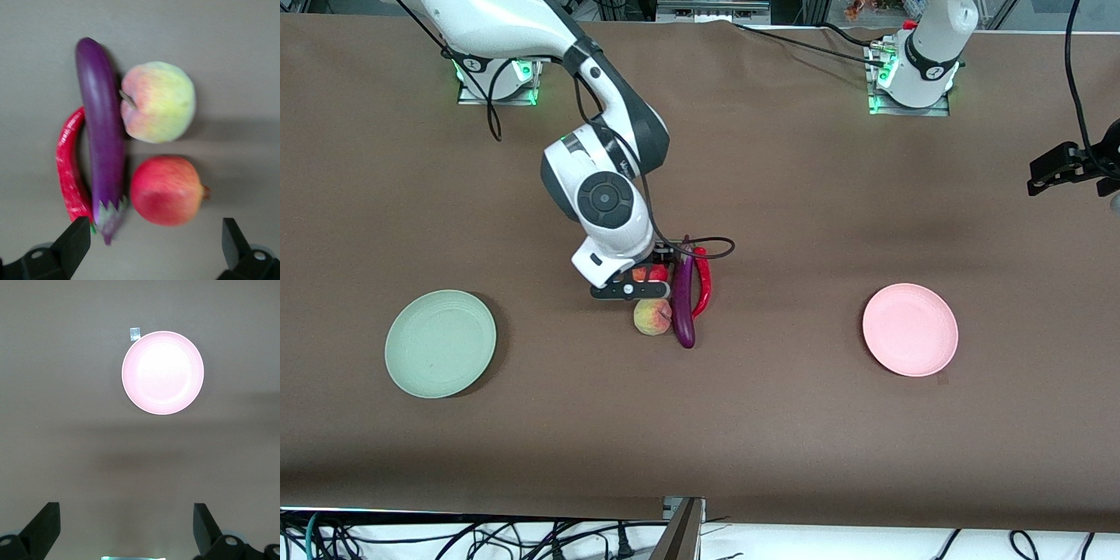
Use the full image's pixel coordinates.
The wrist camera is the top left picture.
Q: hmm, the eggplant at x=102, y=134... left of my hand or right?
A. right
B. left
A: B.
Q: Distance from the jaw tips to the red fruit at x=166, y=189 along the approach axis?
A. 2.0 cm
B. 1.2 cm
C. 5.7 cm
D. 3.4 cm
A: C.
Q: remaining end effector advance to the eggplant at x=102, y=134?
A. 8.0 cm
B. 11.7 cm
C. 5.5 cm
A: A.
